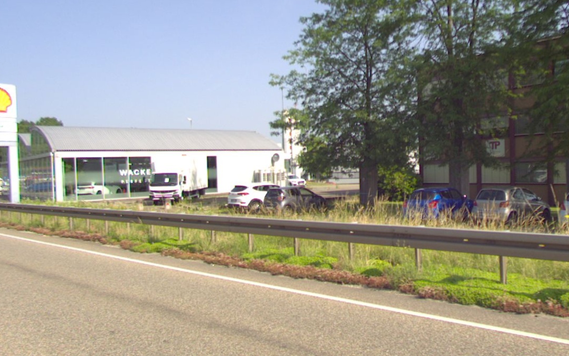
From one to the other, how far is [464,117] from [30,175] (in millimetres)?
42311

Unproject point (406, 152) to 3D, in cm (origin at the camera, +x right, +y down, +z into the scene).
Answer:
(569, -116, 2402)

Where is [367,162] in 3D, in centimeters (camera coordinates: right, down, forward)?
(438, -78, 2745)

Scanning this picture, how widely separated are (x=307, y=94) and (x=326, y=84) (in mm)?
1385

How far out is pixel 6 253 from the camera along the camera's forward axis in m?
13.0

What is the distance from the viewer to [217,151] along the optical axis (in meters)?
50.8

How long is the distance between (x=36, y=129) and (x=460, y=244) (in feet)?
159

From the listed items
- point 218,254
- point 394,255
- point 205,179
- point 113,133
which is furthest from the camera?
point 113,133

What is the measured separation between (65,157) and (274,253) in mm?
37484

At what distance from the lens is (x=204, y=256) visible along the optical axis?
10.8m

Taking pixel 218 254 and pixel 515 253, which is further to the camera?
pixel 218 254

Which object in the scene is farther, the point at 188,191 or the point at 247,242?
the point at 188,191

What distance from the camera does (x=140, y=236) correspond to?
14595mm

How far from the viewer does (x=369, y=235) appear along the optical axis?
7.72 m

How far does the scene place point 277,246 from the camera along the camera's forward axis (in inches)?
427

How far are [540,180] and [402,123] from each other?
502 inches

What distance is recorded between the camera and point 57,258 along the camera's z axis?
1176 cm

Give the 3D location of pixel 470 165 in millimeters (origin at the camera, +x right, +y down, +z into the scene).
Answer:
(8996, -617, 24549)

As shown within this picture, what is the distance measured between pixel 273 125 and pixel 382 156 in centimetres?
795

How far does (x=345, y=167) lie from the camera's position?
92.0ft

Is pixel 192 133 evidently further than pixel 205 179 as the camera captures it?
Yes

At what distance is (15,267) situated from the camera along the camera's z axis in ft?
35.0

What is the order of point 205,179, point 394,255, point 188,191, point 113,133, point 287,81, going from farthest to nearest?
point 113,133
point 205,179
point 188,191
point 287,81
point 394,255
